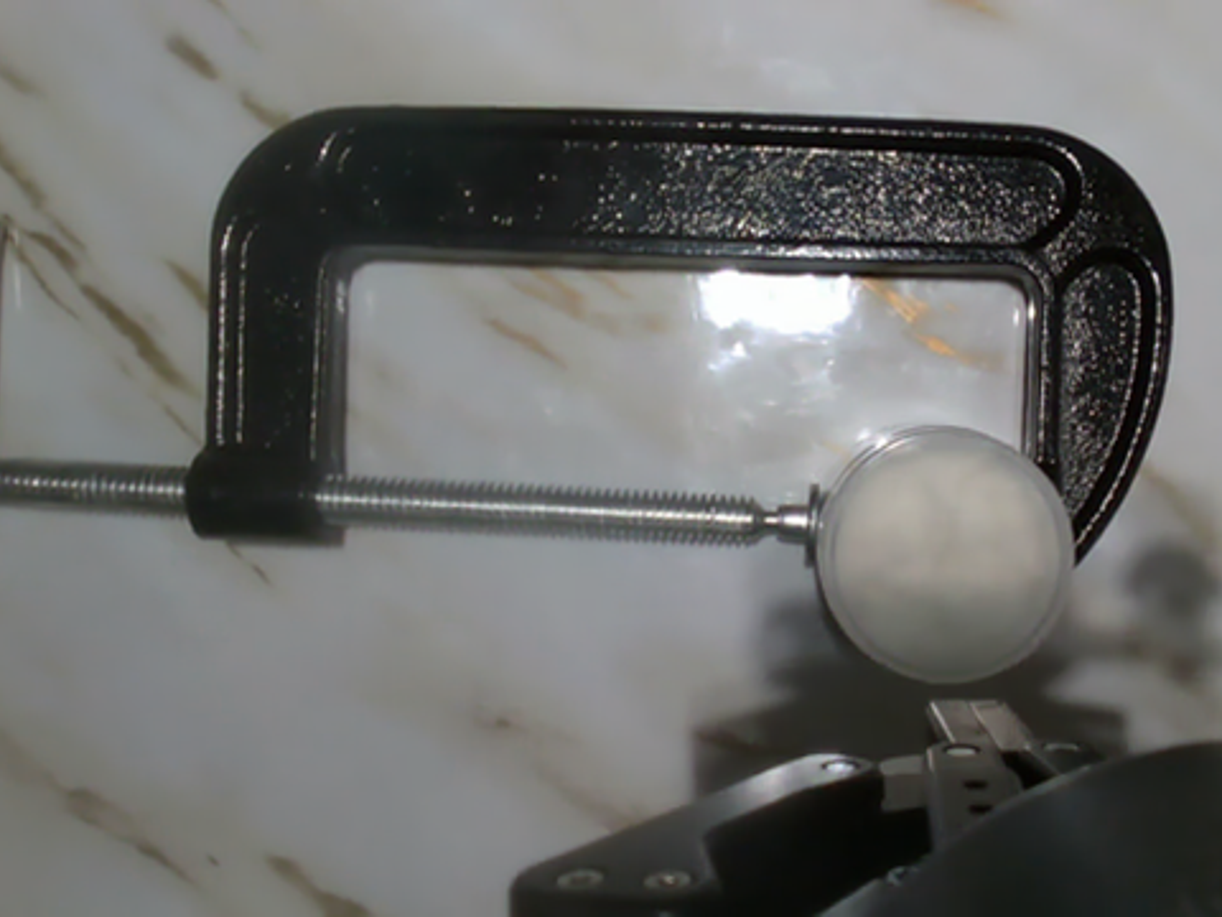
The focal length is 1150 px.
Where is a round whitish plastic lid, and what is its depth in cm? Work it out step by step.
Position in the image: (945, 526)
Edge pixels: (818, 555), (1073, 555)
Span in the image = 1073 - 818 = 255 px
Actual span ≈ 6.5 cm
Depth = focal length * actual span / span in the image = 1150 * 6.5 / 255 = 29.3 cm
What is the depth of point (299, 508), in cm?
35.1
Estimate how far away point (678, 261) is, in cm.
36.3
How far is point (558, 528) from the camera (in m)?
0.365
